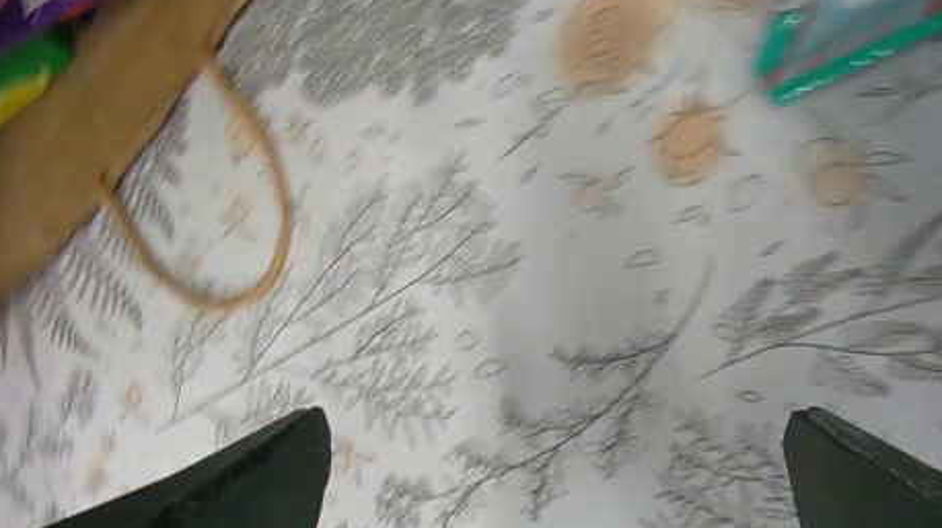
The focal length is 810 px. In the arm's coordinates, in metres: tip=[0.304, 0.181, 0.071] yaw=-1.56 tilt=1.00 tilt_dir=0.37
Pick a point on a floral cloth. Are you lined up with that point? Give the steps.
Floral cloth: pixel (583, 264)
Where the gripper would land, going straight down: (682, 410)
Gap right in the image ≈ -0.029 m
Gap up in the image ≈ 0.039 m
Image right, in the arm's axes = (cos(yaw), sin(yaw)) = (cos(-1.56), sin(-1.56)) = (0.011, -1.000)
Image up, in the arm's axes = (-sin(yaw), cos(yaw)) = (1.000, 0.011)
Move = gap right * image right + gap up * image up = -0.029 * (0.011, -1.000) + 0.039 * (1.000, 0.011) = (0.039, 0.029) m
Target = tip + move = (0.304, 0.181) + (0.039, 0.029) = (0.343, 0.210) m
Distance to move = sqrt(0.039^2 + 0.029^2) = 0.049 m
Lined up (within 0.02 m)? 0.049 >= 0.02, so no
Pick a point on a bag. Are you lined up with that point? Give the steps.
Bag: pixel (7, 208)
Where the gripper would land, going straight down: (682, 410)
Gap right in the image ≈ -0.299 m
Gap up in the image ≈ 0.077 m
Image right, in the arm's axes = (cos(yaw), sin(yaw)) = (cos(-1.56), sin(-1.56)) = (0.011, -1.000)
Image up, in the arm's axes = (-sin(yaw), cos(yaw)) = (1.000, 0.011)
Move = gap right * image right + gap up * image up = -0.299 * (0.011, -1.000) + 0.077 * (1.000, 0.011) = (0.074, 0.300) m
Target = tip + move = (0.304, 0.181) + (0.074, 0.300) = (0.378, 0.481) m
Distance to move = sqrt(0.074^2 + 0.300^2) = 0.309 m
Lined up (within 0.02 m)? 0.309 >= 0.02, so no
